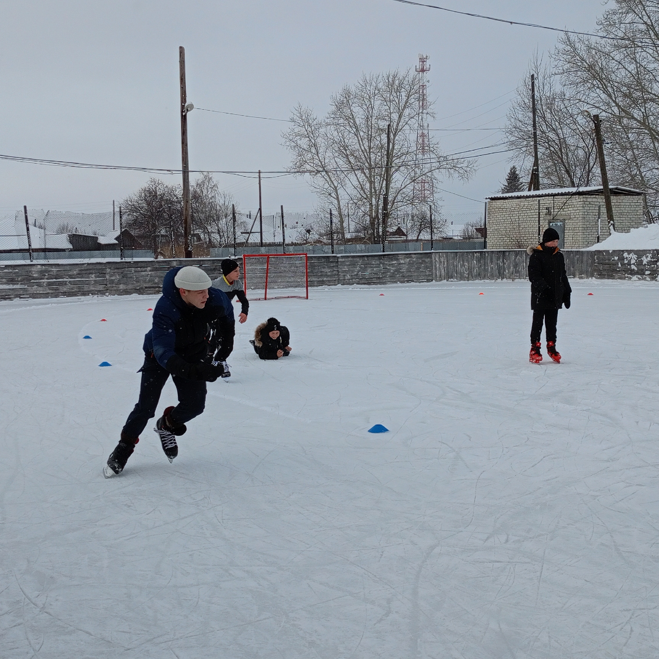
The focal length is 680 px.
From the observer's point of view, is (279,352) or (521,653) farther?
(279,352)

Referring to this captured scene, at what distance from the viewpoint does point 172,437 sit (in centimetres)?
426

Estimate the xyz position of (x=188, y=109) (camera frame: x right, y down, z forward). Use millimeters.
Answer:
(-4716, -7355, 22781)

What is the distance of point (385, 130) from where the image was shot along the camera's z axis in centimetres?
4100

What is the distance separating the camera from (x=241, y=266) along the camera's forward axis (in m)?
21.4

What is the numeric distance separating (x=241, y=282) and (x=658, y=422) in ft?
16.1

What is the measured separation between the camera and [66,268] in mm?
19344

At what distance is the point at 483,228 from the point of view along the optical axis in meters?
37.8

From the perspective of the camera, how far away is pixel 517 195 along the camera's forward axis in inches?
1378

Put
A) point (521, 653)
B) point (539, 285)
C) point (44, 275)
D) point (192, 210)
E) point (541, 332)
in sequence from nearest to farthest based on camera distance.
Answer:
point (521, 653) → point (539, 285) → point (541, 332) → point (44, 275) → point (192, 210)

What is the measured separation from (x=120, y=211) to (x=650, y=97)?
22544 mm

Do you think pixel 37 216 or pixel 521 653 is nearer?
pixel 521 653

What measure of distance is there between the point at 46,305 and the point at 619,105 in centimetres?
2568

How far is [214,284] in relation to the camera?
305 inches

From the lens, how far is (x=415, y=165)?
135 feet

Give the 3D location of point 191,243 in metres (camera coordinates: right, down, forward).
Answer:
(-5.03, -3.15, 24.94)

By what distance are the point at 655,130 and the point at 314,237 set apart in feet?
62.7

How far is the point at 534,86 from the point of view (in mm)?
41125

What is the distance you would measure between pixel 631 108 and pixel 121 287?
23.7m

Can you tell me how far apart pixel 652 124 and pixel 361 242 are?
1737 centimetres

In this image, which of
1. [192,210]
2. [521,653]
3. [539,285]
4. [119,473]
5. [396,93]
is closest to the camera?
[521,653]

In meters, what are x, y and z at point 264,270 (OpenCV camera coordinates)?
(-2.04, -1.84, 21.39)

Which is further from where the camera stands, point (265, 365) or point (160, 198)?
point (160, 198)
